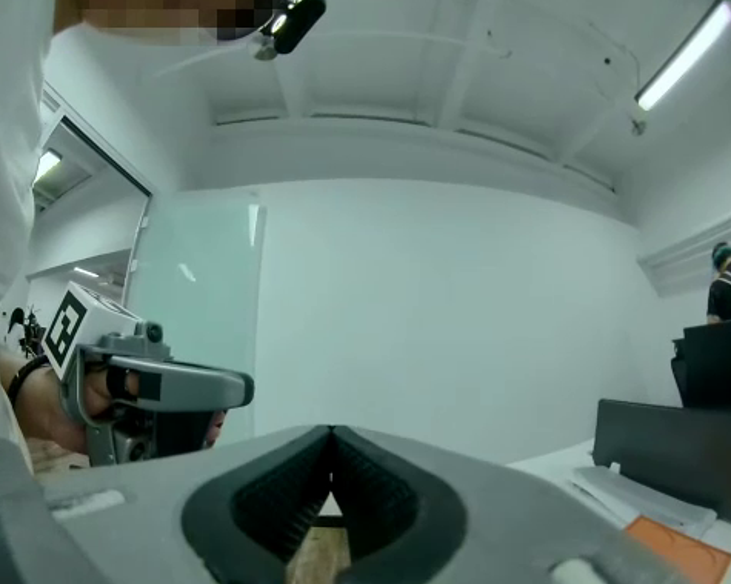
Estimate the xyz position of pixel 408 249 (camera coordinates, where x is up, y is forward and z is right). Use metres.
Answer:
(0.297, 1.633, 0.304)

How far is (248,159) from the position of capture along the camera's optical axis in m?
1.967

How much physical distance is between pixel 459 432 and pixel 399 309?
0.906 metres

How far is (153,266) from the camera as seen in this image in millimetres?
1234

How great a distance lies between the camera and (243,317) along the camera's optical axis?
1368 mm

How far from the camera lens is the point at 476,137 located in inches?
87.45

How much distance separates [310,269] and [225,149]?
179.6 cm

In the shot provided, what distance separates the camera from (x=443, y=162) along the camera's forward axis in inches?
84.31

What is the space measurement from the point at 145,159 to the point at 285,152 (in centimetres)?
125.2

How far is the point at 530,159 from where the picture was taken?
225.6 cm

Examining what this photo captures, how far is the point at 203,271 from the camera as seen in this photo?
135.2 cm

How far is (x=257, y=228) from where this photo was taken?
1.532 m

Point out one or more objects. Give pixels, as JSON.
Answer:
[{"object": "box", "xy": [679, 549]}]

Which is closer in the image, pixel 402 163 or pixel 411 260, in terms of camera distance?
pixel 411 260

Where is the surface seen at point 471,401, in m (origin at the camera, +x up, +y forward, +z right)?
(-0.709, 1.396, 0.715)

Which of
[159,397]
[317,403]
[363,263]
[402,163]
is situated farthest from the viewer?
[402,163]

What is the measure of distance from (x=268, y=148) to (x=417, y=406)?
2612 millimetres

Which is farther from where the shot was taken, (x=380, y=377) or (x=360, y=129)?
(x=360, y=129)
